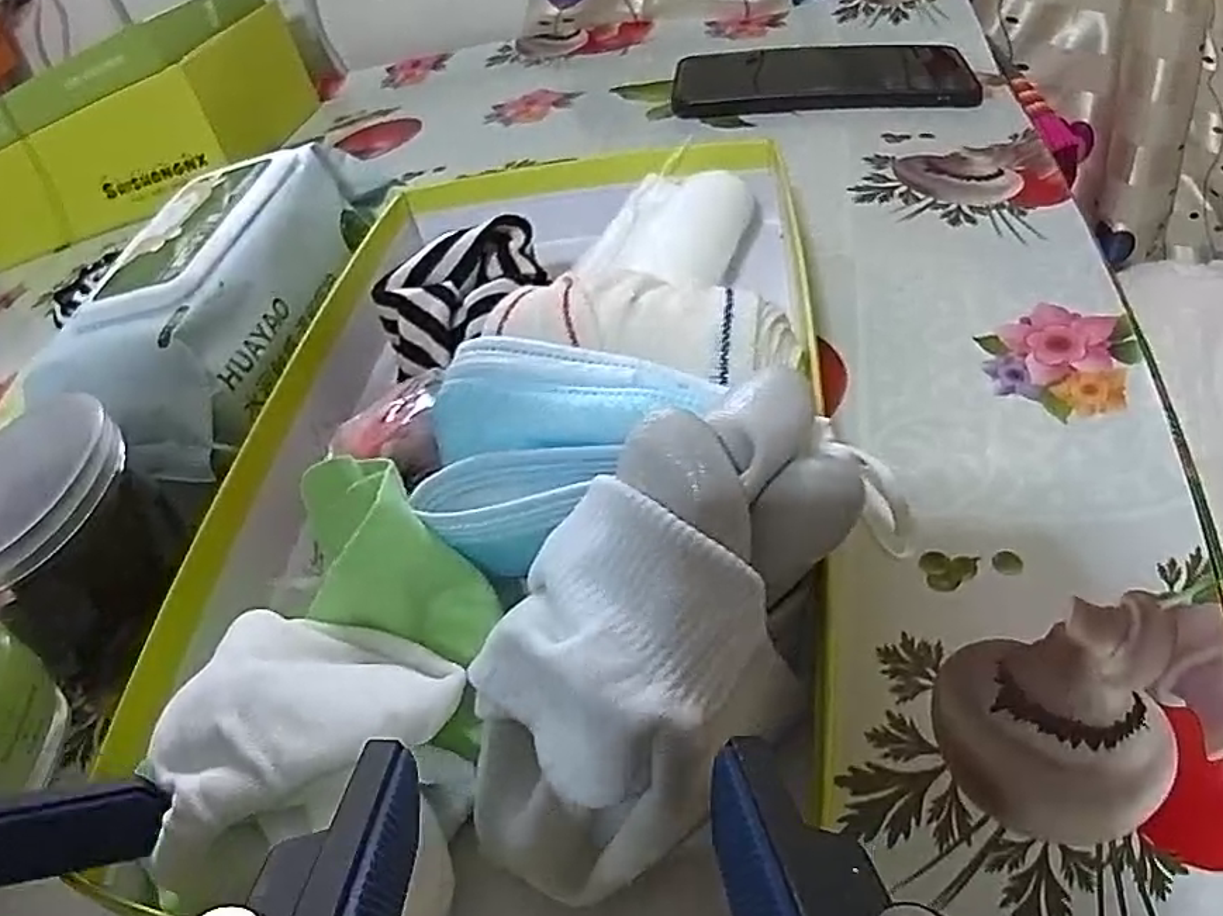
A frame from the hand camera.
Input: Length of the blue face mask @ (508, 394)? No need to be exact.
Output: Estimated 63 mm.
Input: How far apart, point to point, are the blue face mask @ (508, 394) and the green cloth @ (391, 579)? No need to be exact.
Output: My estimate is 51 mm.
